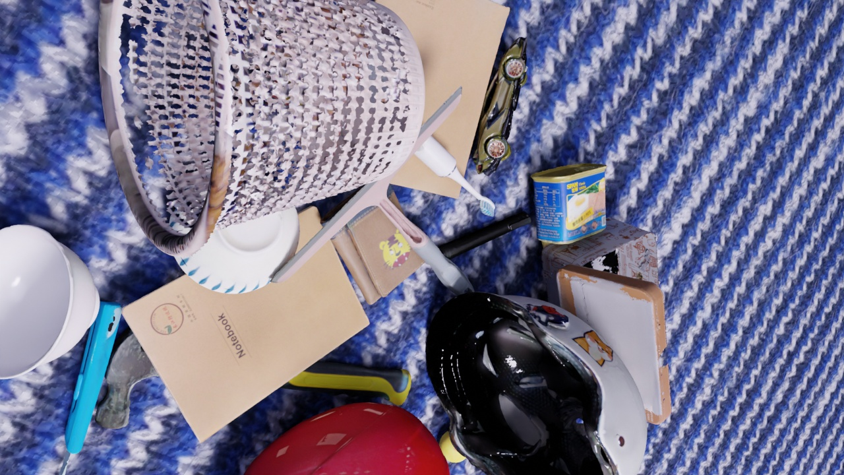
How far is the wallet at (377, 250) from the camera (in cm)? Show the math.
Endpoints: (348, 223), (397, 285)
True size ≈ 8.6 cm
Size in the image = √((397 − 348)² + (285 − 223)²) = 79 px
Focal length ≈ 610 px
Depth = focal length × true size ÷ size in the image = 610 × 8.6 ÷ 79 = 66.4 cm
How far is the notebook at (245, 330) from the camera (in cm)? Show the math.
Endpoints: (159, 376), (342, 263)
True size ≈ 21.1 cm
Size in the image = √((342 − 159)² + (376 − 263)²) = 215 px
Depth = focal length × true size ÷ size in the image = 610 × 21.1 ÷ 215 = 59.9 cm
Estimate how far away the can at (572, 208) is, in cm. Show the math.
Endpoints: (568, 164), (568, 243)
True size ≈ 9.8 cm
Size in the image = 243 − 164 = 79 px
Depth = focal length × true size ÷ size in the image = 610 × 9.8 ÷ 79 = 75.7 cm
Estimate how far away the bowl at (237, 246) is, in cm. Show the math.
Endpoints: (175, 260), (299, 224)
True size ≈ 11.6 cm
Size in the image = √((299 − 175)² + (260 − 224)²) = 129 px
Depth = focal length × true size ÷ size in the image = 610 × 11.6 ÷ 129 = 54.9 cm
